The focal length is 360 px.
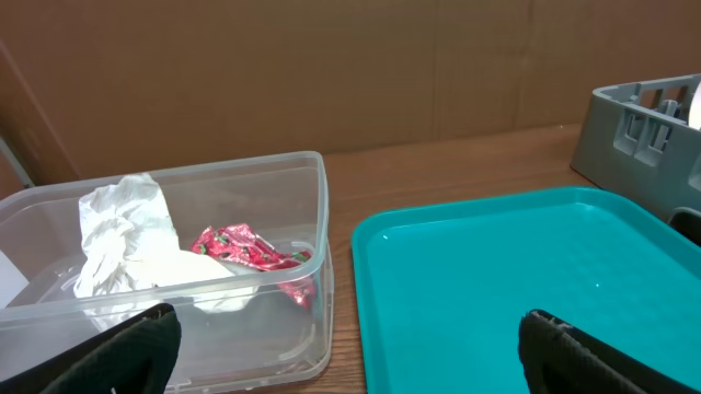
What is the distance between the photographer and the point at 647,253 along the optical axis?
0.327 meters

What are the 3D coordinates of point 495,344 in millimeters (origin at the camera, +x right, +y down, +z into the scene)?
(108, 110, 266)

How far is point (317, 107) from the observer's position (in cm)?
58.4

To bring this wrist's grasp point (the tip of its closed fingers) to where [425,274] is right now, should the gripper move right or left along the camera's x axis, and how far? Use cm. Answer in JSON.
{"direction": "right", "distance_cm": 7.1}

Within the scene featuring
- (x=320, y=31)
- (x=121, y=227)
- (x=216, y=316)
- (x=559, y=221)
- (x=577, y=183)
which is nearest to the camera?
(x=216, y=316)

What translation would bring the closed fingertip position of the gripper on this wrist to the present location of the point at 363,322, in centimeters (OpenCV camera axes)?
(1.0, 6.6, 19.0)

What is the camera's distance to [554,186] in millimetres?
451

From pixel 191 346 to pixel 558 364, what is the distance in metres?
0.224

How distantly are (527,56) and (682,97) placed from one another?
0.205 m

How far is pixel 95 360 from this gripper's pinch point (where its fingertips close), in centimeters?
5.5

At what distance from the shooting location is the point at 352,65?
55.0 cm

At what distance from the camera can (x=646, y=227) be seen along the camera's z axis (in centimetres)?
34.4

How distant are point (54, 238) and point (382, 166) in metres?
0.414

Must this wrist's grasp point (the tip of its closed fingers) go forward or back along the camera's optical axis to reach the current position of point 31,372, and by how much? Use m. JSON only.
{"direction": "back", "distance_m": 0.036}

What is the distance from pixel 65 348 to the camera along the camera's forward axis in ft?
0.755

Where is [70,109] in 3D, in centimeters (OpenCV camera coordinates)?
(-47.0, -14.8, 58.8)

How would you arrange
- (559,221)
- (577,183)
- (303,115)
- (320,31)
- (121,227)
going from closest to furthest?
(121,227), (559,221), (577,183), (320,31), (303,115)

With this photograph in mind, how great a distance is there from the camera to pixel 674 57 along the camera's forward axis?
0.570m

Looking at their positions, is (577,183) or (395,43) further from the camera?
(395,43)

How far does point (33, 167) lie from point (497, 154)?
82.0 centimetres

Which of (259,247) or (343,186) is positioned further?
(343,186)

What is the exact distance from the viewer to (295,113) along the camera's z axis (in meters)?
0.589

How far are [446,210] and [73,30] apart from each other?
0.594 metres

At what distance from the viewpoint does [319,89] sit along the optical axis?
1.868 ft

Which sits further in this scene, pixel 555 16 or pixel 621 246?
pixel 555 16

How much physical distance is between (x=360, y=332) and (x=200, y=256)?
0.163 metres

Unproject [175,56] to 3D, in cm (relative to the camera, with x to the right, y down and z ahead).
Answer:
(-27.0, -21.8, 54.1)
